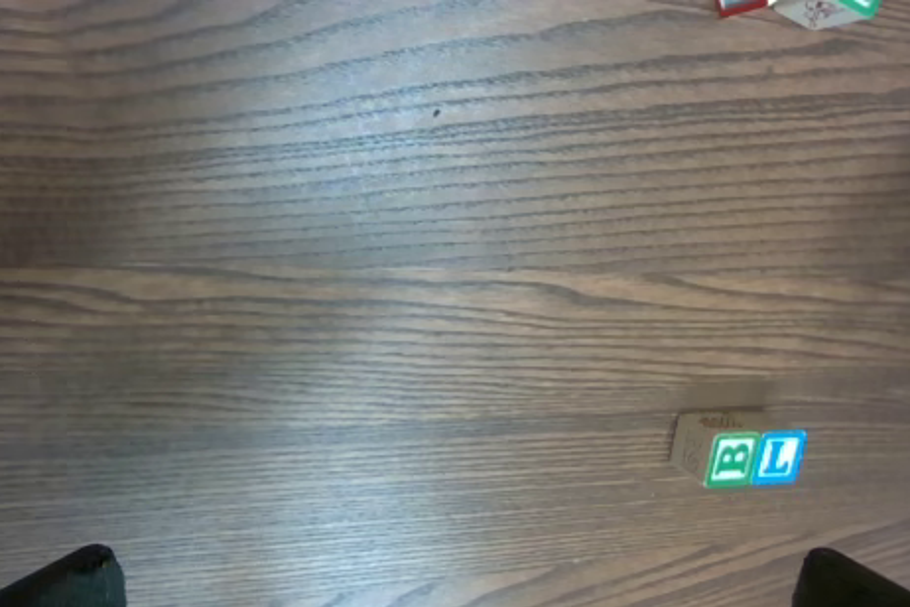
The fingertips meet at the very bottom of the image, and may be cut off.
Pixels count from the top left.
Forward gap along the gripper's pointing direction between gripper tips and the blue-L block at (780, 460), in millimeters? 207
Would you say the blue-L block at (780, 460) is left or right of the gripper? right
From the fingertips, how far forward (along the gripper axis) is the green-faced block at (735, 444), in millimeters? 202
Compute the lateral displacement of the green-faced block at (735, 444) from the center of the fingertips. Report lengths in millimeters. right by 148
